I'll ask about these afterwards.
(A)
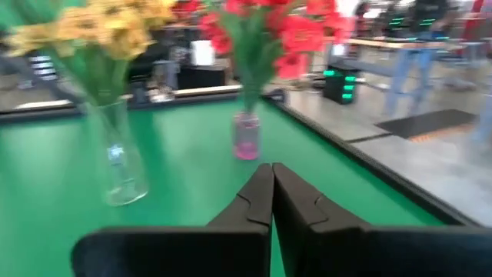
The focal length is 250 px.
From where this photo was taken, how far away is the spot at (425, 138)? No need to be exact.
Looking through the camera, the spot at (425, 138) is about 2.6 m away.
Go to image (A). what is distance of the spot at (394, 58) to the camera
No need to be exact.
The depth at the spot at (394, 58) is 3.3 m.
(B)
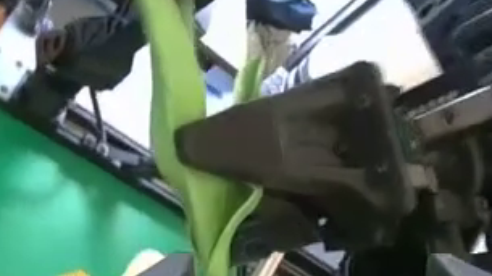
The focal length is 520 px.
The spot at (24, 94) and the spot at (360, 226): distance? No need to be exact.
The distance of the spot at (24, 94) from the spot at (360, 226) is about 0.5 m.
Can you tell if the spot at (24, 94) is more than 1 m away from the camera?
no
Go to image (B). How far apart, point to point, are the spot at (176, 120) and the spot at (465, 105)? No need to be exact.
The distance of the spot at (176, 120) from the spot at (465, 105) is about 0.1 m.
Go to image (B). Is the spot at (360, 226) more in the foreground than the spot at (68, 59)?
yes
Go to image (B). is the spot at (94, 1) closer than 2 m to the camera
yes
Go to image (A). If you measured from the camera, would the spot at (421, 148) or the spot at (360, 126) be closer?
Between the spot at (421, 148) and the spot at (360, 126), the one that comes first in depth is the spot at (421, 148).
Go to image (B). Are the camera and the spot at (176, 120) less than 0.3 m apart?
yes
